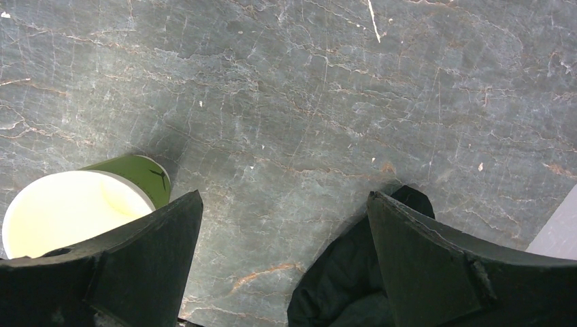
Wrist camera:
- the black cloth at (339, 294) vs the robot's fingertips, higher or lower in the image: lower
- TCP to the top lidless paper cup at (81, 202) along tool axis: 2.8 centimetres
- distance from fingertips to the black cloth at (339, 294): 21.2 centimetres
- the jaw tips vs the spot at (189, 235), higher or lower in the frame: higher
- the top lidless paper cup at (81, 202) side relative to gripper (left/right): left
